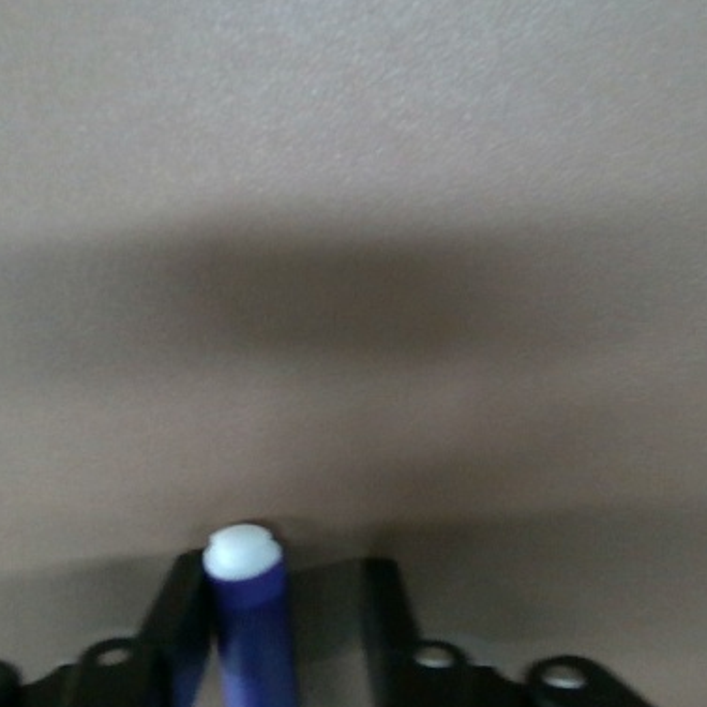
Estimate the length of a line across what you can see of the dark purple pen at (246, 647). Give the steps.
True size ≈ 1.5 cm
Edge pixels: (219, 651), (291, 641)
Size in pixels = √((291 − 219)² + (651 − 641)²) = 73 px
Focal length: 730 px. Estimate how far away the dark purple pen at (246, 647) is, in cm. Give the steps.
Depth = focal length × true size / size in pixels = 730 × 1.5 / 73 = 15.0 cm
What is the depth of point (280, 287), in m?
0.14
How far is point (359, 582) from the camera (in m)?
0.15
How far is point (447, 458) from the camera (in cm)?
14.7
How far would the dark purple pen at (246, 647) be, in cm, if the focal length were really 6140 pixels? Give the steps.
Depth = focal length × true size / size in pixels = 6140 × 1.5 / 73 = 126.2 cm
